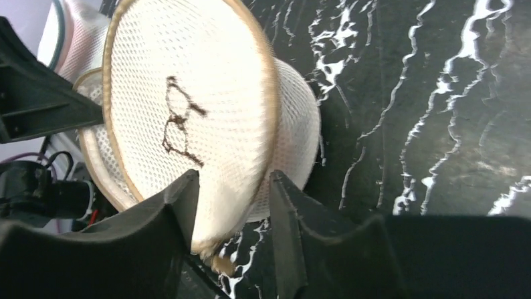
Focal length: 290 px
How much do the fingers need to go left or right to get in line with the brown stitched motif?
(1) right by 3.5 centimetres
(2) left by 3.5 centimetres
(2) left by 3.5 centimetres
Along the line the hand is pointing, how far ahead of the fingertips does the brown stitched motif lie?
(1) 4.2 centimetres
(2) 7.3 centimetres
(1) 4.2 centimetres
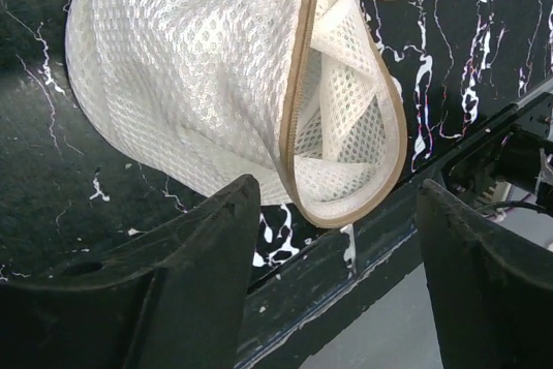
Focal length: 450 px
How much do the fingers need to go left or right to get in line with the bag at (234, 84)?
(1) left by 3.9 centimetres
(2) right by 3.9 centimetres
(1) left by 3.9 centimetres
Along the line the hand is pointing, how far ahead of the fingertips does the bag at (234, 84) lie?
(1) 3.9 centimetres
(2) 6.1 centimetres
(1) 3.9 centimetres
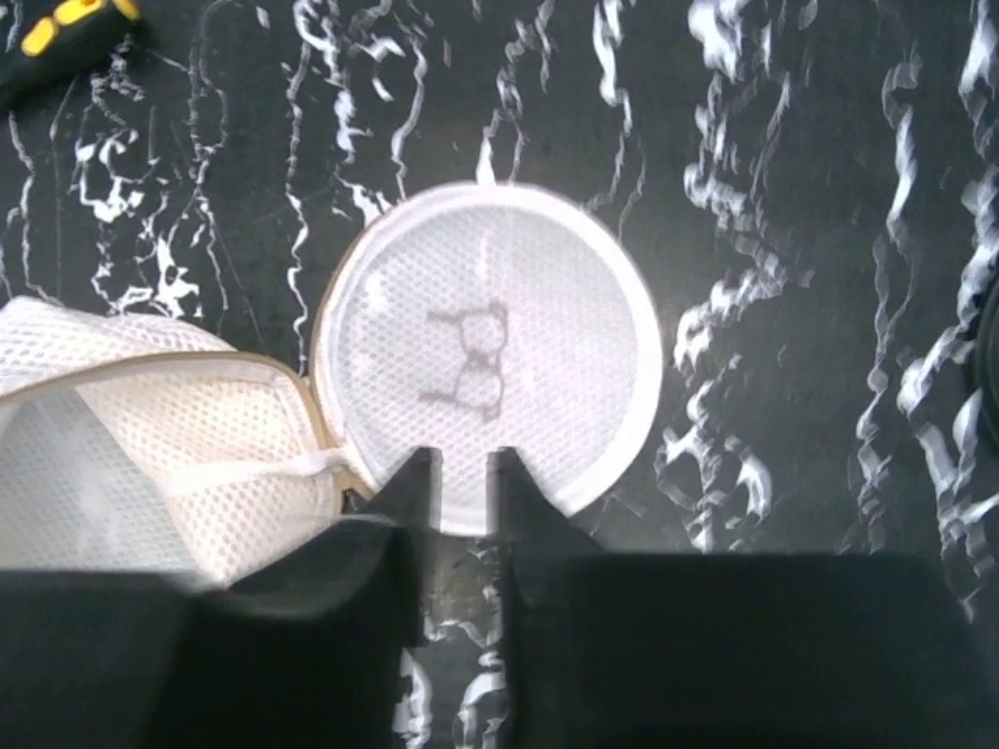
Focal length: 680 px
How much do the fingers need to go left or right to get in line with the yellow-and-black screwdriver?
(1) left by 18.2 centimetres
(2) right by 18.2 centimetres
(1) left by 18.2 centimetres
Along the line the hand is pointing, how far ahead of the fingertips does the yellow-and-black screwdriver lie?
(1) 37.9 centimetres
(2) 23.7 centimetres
(2) 23.7 centimetres
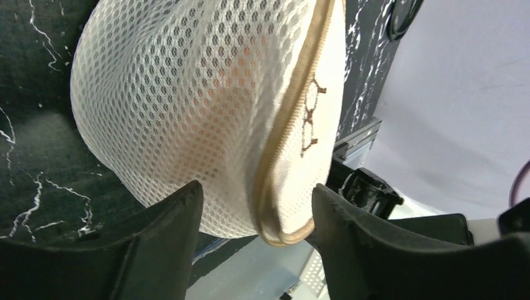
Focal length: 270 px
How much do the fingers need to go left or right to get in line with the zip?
Right by 0.4 centimetres.
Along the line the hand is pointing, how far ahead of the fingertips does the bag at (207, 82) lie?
1.8 centimetres.
